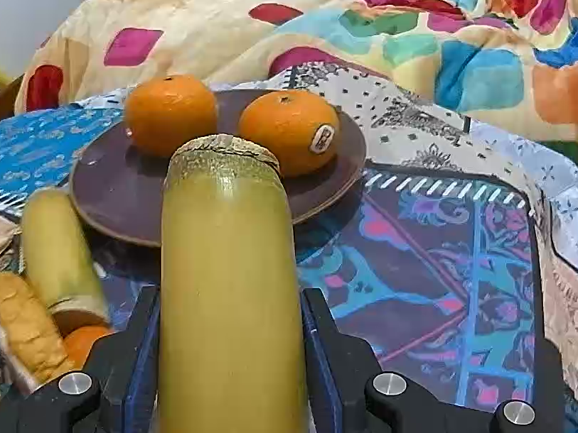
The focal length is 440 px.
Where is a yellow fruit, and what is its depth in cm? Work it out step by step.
Pixel: (293, 123)
Edges: (259, 97), (329, 161)
Size in pixels = √((329 - 259)² + (161 - 97)²) = 95 px
Real size ≈ 5.7 cm
Distance = focal length × real size / size in pixels = 440 × 5.7 / 95 = 26.4 cm
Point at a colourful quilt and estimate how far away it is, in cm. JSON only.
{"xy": [553, 81], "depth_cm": 41.1}
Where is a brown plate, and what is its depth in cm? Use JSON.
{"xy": [115, 184], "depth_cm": 29.2}
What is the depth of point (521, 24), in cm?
69.3
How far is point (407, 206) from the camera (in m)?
0.246
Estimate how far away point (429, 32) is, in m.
0.546
